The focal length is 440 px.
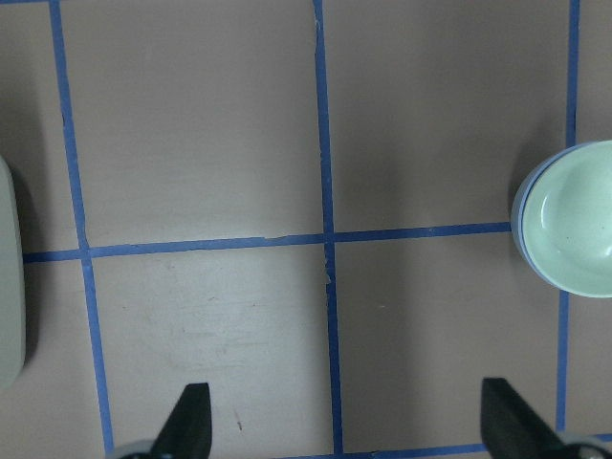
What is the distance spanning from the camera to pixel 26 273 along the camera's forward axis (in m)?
0.441

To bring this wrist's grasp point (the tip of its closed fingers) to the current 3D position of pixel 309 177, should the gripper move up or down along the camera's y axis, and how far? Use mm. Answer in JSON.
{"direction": "up", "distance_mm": 110}

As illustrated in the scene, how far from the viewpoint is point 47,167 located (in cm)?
42.7

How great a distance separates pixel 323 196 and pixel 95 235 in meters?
0.229

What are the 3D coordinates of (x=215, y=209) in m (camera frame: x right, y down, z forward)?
(-0.092, -0.021, 0.438)

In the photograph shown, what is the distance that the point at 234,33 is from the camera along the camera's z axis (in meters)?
0.415

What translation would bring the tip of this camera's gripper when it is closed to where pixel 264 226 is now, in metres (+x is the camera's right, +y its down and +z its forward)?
(-0.056, -0.063, 0.281)

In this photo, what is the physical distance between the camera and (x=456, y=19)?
0.417m

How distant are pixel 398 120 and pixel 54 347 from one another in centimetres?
41.5

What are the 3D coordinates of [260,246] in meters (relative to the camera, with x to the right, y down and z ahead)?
(-0.048, 0.015, 0.444)

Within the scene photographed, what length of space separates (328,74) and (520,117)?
0.629 ft

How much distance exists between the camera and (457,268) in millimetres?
452

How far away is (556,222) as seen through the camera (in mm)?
430

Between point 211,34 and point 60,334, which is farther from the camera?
point 60,334

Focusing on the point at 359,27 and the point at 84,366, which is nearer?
the point at 359,27

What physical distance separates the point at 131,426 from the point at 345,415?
22.7 centimetres

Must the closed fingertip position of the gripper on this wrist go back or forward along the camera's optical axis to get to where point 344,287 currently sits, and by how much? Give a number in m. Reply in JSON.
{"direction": "forward", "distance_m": 0.292}

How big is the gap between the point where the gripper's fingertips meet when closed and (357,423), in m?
0.348

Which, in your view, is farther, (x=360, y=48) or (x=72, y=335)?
(x=72, y=335)

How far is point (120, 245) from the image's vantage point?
0.440 metres

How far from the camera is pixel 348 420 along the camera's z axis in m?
0.472

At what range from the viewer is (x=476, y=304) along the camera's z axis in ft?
1.501

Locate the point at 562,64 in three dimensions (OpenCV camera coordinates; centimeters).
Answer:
(24.4, -16.0, 42.5)

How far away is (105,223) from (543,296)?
450 millimetres

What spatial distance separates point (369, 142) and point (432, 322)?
7.73 inches
